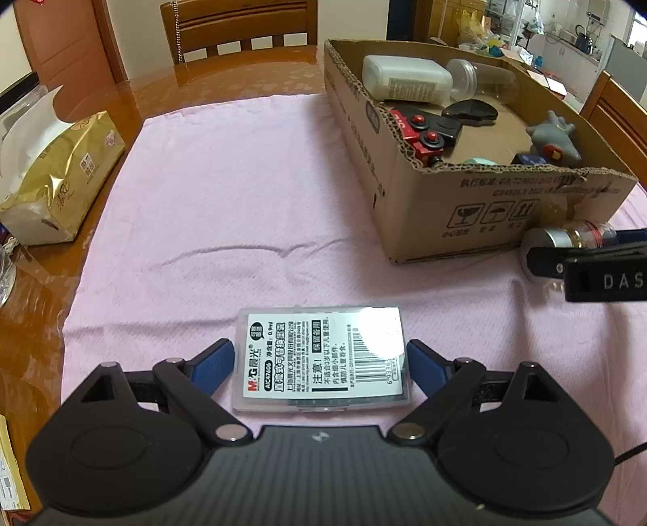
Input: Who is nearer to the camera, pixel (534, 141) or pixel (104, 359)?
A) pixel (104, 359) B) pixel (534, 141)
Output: A)
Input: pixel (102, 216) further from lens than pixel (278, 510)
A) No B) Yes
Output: B)
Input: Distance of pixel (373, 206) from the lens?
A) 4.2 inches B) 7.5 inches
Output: B)
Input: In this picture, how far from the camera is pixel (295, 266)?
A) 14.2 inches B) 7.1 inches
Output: B)
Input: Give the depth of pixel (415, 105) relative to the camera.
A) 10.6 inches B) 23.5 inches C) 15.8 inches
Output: A)
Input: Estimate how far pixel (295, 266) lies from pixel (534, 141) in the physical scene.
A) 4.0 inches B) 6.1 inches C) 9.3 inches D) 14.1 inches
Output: C)
